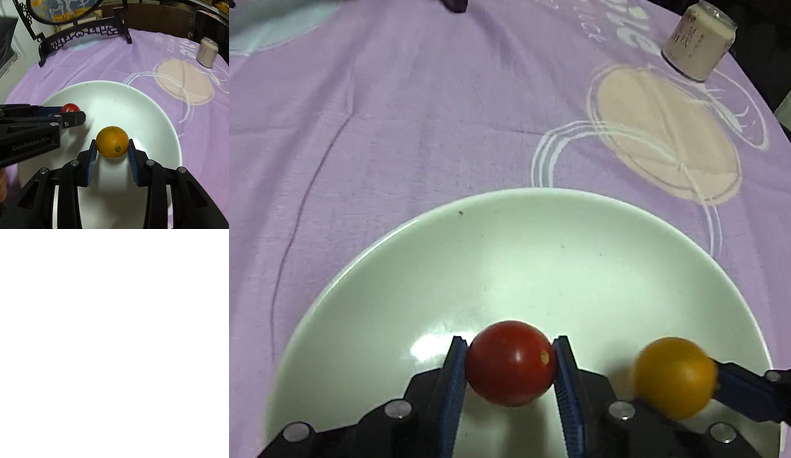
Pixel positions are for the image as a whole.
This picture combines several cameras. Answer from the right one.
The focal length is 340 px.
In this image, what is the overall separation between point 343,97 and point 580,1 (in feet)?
1.09

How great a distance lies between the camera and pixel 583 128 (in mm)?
241

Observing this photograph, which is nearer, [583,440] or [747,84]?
[583,440]

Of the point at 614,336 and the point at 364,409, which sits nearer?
the point at 364,409

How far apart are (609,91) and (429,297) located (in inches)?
9.15

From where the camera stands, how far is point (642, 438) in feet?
0.21

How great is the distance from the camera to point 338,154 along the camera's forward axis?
0.18 meters

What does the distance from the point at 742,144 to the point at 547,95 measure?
0.22 m

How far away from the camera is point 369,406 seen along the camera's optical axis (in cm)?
11.9

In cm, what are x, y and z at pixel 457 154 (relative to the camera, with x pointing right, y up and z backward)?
(-3.1, 4.5, -20.2)

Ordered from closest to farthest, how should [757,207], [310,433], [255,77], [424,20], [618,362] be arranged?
[310,433]
[618,362]
[255,77]
[757,207]
[424,20]

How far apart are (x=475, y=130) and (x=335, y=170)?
92mm

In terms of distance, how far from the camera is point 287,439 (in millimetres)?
57

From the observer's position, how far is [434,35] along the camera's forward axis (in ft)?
0.87

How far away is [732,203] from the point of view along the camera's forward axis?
0.802 ft

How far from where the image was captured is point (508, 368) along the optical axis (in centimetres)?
10.3

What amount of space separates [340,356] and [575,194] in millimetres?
127

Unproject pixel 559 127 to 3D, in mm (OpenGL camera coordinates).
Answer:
(35, 73, -235)

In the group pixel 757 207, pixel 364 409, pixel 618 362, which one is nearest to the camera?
pixel 364 409

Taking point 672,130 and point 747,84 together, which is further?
point 747,84

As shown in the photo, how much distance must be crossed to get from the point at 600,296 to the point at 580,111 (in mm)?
149

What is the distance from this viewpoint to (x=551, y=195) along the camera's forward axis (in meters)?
0.16

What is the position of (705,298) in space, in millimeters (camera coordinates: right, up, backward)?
(110, -37, -168)
